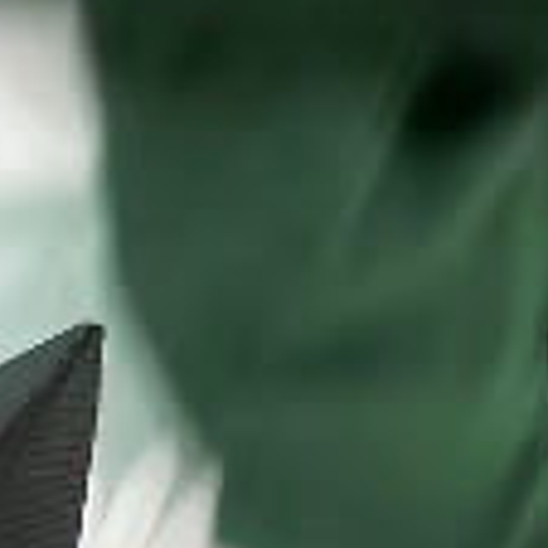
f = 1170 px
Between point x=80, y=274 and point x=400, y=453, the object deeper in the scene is point x=400, y=453.
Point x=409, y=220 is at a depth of 28 centimetres.
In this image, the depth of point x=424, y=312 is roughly 29 centimetres.
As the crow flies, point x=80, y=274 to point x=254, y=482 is 8 centimetres.
